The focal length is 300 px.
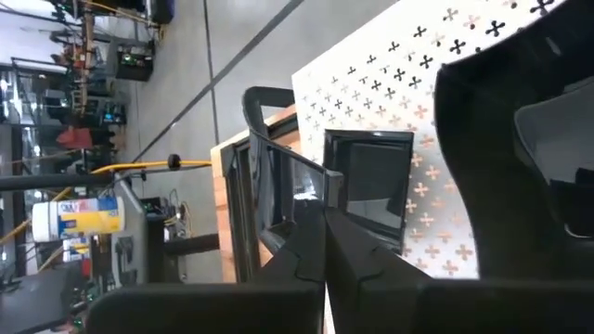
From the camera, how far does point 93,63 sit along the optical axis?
4.647 metres

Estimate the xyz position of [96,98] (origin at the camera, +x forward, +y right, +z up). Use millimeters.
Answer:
(5300, -3488, 1246)

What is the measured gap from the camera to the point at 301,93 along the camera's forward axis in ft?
0.766

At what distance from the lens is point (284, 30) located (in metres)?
1.840

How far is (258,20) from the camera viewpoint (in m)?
2.096

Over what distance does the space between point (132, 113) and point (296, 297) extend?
637.7 cm

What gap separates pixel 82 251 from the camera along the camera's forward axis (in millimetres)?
3072

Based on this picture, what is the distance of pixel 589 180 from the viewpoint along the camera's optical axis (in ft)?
0.340

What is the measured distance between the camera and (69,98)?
15.709 ft

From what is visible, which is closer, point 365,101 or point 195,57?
point 365,101

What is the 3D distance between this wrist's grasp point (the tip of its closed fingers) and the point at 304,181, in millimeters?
28

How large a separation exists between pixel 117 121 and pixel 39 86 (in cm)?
127.1

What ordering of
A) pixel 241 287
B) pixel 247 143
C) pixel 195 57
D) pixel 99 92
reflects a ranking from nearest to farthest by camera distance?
1. pixel 241 287
2. pixel 247 143
3. pixel 195 57
4. pixel 99 92

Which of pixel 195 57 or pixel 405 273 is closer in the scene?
pixel 405 273

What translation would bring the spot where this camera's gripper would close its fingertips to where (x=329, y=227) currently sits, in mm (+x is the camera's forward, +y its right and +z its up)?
(-23, 0, 2)

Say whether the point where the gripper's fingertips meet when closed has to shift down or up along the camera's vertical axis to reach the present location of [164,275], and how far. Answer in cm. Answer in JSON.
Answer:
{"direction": "down", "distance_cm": 27.1}

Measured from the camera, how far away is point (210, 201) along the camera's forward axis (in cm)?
289.9

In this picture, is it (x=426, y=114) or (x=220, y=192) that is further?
(x=220, y=192)

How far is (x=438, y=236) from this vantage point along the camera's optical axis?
0.152 meters

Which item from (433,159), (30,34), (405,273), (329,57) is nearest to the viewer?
(405,273)

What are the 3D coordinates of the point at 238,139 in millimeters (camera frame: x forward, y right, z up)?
(576, -105, 56)

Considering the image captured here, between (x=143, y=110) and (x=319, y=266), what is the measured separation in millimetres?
5570

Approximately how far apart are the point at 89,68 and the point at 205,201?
3416 millimetres

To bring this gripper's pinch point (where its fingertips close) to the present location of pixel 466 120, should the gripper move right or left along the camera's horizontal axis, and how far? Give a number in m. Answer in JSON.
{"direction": "right", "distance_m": 0.056}

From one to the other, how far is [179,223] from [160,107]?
1.667 meters

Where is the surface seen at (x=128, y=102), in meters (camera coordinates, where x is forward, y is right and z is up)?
(5.751, -3.171, 1.277)

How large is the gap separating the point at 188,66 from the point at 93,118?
10.434 ft
